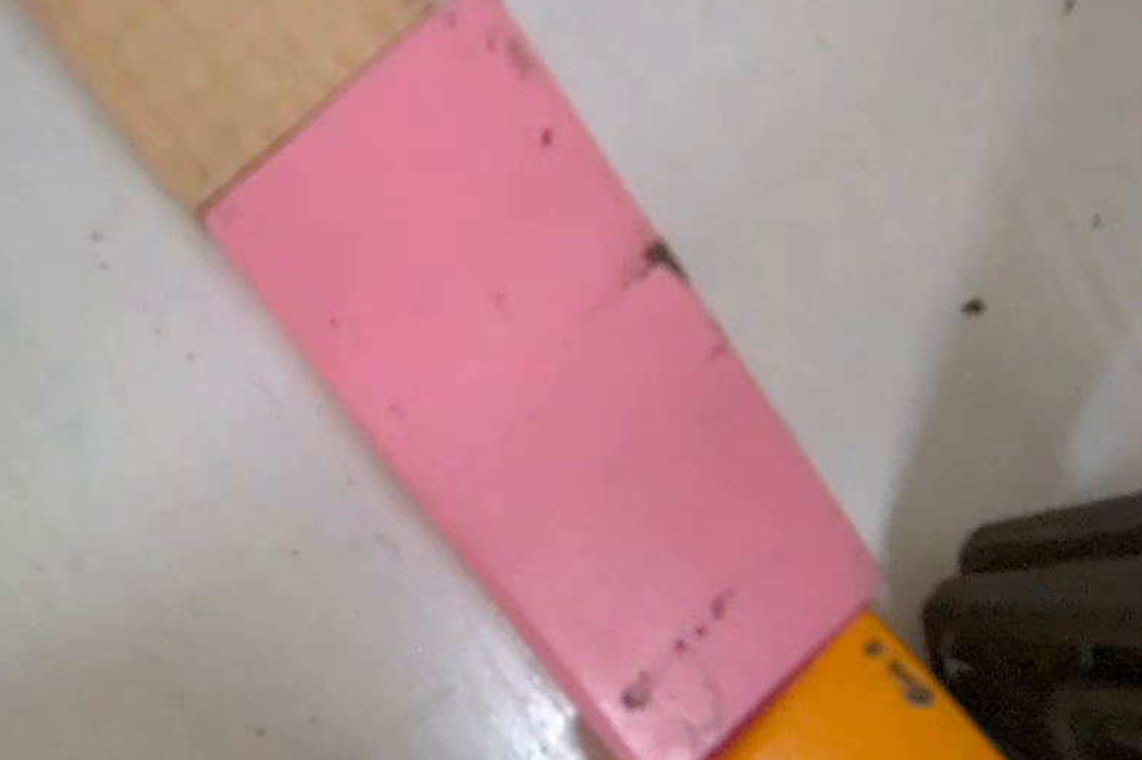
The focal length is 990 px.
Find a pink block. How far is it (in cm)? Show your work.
Position in the image: (450, 254)
Opposite edges: (339, 96), (788, 677)
Size in pixels = √((788 − 339)² + (677 − 96)²) = 734 px
Real size ≈ 5.9 cm
Depth = focal length × real size / size in pixels = 990 × 5.9 / 734 = 8.0 cm
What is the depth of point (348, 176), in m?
0.076
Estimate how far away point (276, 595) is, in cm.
8.7
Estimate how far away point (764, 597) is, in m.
0.086
